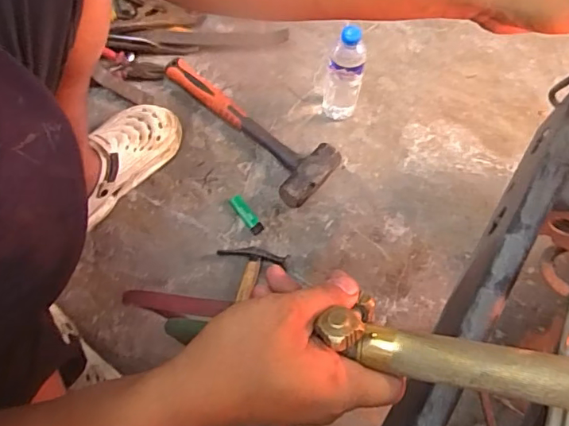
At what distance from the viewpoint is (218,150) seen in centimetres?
94.3

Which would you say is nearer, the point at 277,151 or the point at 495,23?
the point at 495,23

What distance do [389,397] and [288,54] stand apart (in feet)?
2.783

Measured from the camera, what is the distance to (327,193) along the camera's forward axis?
2.997 ft

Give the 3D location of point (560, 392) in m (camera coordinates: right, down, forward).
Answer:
(0.154, 0.100, 0.280)

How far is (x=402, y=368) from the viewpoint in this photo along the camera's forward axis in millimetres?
308

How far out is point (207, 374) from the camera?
0.286 metres

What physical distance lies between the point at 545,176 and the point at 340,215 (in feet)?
1.494

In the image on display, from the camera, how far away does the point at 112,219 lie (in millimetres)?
890

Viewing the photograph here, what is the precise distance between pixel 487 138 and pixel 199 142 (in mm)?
549

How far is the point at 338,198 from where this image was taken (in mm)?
912

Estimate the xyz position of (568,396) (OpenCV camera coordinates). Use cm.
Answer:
(15.8, 10.2, 28.0)

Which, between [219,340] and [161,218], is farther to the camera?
[161,218]

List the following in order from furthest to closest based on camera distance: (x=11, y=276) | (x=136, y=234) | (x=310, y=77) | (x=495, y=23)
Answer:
(x=310, y=77) → (x=136, y=234) → (x=11, y=276) → (x=495, y=23)

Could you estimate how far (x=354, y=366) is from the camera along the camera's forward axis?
310 millimetres

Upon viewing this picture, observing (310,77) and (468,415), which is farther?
(310,77)

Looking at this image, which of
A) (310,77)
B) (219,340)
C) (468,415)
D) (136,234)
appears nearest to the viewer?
(219,340)

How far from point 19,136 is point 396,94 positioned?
2.440 feet

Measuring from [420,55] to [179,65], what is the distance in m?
0.482

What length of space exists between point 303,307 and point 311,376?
0.039 metres

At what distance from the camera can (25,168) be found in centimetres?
41.5

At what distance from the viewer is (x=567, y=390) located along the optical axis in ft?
0.916

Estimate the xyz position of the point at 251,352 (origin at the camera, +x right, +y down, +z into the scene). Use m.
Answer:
(-0.019, 0.080, 0.288)
